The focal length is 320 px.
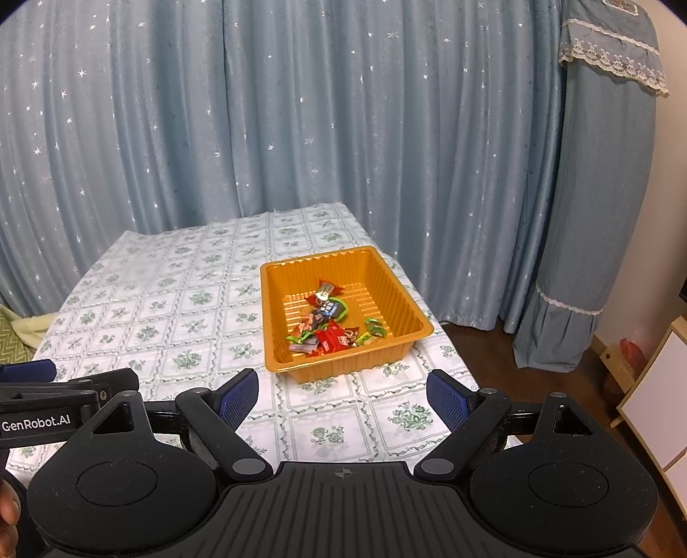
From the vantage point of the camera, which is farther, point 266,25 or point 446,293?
point 446,293

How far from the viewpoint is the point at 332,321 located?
481mm

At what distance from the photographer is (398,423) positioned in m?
0.360

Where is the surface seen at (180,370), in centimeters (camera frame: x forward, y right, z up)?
(44.9, -25.3, -11.4)

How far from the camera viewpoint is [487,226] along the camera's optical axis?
4.162 ft

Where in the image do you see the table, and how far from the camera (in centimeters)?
(171, 326), 54.0 centimeters

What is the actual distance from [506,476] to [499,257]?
145.3cm

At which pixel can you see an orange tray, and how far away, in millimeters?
(275, 343), 408 millimeters

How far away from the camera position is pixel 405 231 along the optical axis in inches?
47.38

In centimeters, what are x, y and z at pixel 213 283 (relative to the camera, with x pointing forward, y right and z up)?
(65.4, -27.8, 3.1)

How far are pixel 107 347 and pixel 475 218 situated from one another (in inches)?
53.62

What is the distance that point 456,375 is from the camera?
1.353 ft

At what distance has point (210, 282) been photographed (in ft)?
2.149

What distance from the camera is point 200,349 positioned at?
49.0 cm

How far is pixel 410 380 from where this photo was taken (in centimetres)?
41.5

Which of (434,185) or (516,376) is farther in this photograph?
(516,376)

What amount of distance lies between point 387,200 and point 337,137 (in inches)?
12.55

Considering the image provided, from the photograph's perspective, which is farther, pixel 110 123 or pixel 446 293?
pixel 446 293

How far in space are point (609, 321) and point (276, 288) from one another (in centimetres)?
157.8
